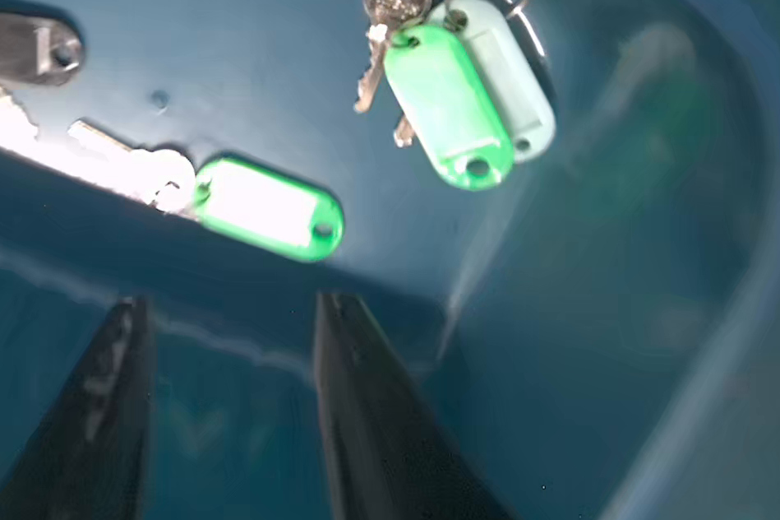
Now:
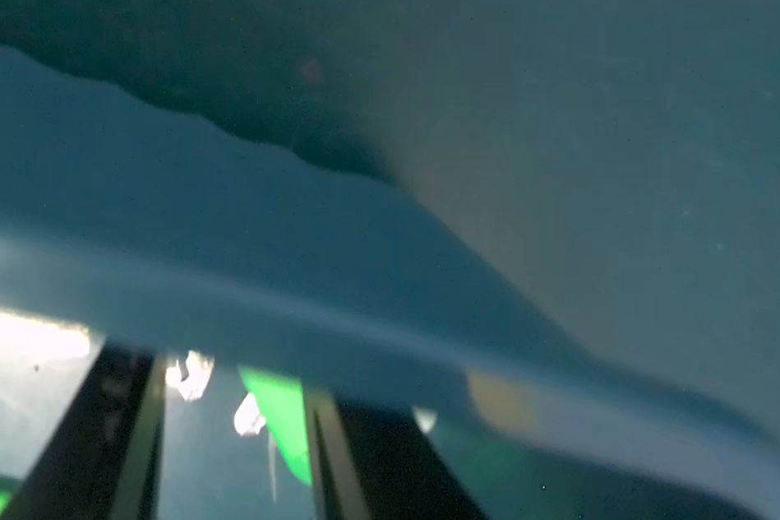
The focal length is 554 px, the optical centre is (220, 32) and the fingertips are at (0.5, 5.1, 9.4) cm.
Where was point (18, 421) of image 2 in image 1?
[254, 121]
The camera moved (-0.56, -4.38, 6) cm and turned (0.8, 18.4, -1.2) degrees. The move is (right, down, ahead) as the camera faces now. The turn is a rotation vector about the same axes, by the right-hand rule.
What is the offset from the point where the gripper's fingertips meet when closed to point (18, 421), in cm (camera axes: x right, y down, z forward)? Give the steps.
In image 1: (254, 121)
Lens distortion: small
Without the rotation = (254, 121) rotated by (-0.8, -18.4, 1.2) degrees = (71, 131)
Disparity in y = 131 - 421 = -290 px
Pixels from centre = 131 - 32 = 99 px
Depth = (focal length * move down - pixels from centre * move ahead) / disparity = (554 * (-4.38) - 99 * 6) / (-290) = (-2426.52 - 594) / (-290) = -3020.52 / (-290) = 10.4 cm
Right of the camera ≈ -3.8 cm
Down from the camera ≈ 6.8 cm
Offset = (right, down, depth) - fingertips = (-3.8, 6.8, 10.4) - (0.5, 5.1, 9.4) = (-4.3, 1.7, 1.0) cm
Between the fingers? no
